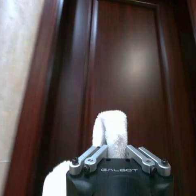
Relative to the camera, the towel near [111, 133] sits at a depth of 19.0 centimeters.
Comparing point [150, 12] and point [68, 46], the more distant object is point [150, 12].
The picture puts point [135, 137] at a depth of 56.7 centimeters.
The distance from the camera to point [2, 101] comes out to 51.0 centimeters.
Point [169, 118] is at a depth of 59.2 centimeters.
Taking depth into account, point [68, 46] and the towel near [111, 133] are 55.7 centimeters apart.
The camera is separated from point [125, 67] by 67.0 centimeters.
